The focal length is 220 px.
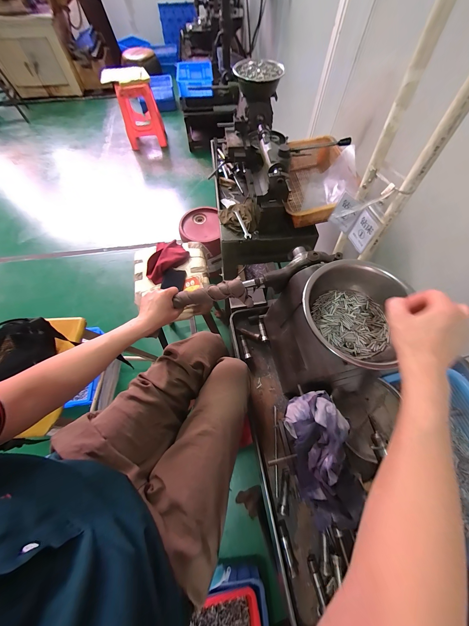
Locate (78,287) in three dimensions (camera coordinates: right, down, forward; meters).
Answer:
(-1.159, -0.188, 1.647)

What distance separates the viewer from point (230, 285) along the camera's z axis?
486 mm

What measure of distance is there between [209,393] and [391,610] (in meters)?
0.37

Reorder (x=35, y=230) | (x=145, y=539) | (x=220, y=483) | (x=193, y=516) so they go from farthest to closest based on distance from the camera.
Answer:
(x=35, y=230) > (x=220, y=483) > (x=193, y=516) > (x=145, y=539)

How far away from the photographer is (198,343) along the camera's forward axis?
1.787 ft

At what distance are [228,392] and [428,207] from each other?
705mm

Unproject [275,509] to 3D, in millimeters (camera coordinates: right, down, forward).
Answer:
(92, 441, 496)

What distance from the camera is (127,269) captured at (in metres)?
1.70

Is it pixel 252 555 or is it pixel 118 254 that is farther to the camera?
pixel 118 254

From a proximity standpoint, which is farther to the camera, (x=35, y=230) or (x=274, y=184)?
(x=35, y=230)

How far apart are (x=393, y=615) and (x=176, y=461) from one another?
349 millimetres

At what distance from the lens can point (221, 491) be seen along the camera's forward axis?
0.40 meters

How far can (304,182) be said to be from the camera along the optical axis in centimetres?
97.4

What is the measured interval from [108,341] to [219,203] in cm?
82.0

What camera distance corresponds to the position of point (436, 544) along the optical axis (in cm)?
15.9

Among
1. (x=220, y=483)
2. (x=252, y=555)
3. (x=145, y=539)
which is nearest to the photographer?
(x=145, y=539)

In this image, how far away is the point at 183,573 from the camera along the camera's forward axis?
1.065 ft

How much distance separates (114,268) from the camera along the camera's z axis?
169.2cm

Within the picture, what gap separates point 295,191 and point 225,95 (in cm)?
183.4

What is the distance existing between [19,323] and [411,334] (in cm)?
74.9

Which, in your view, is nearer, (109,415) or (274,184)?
(109,415)

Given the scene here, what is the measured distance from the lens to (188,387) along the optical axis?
50.8cm

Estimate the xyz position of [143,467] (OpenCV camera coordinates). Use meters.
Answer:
(-0.172, 0.292, 0.420)
